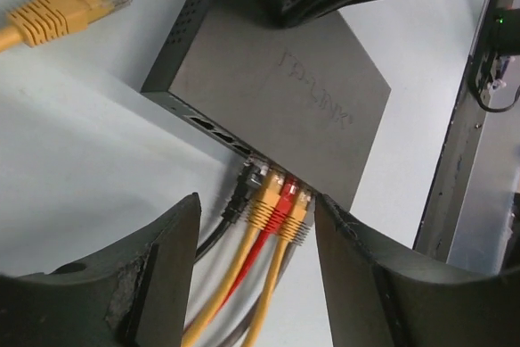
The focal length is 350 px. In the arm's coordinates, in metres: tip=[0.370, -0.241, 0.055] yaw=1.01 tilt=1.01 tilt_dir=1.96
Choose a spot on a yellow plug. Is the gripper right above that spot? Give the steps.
Yellow plug: pixel (62, 12)
Spot straight below the gripper: (197, 189)
Gap right in the picture ≈ -0.063 m
Gap up in the picture ≈ 0.074 m
Picture right, in the arm's axes = (cos(yaw), sin(yaw)) = (cos(1.01), sin(1.01)) = (0.532, 0.847)
Picture up, in the arm's axes = (-sin(yaw), cos(yaw)) = (-0.847, 0.532)
Move = gap right × picture right + gap up × picture up = -0.063 × (0.532, 0.847) + 0.074 × (-0.847, 0.532) = (-0.096, -0.014) m
Goal = tip + move = (0.370, -0.241) + (-0.096, -0.014) = (0.274, -0.255) m
Length of the move = √((-0.096)² + (-0.014)²) = 0.097 m
Lined up (within 0.02 m)? 0.097 ≥ 0.02, so no
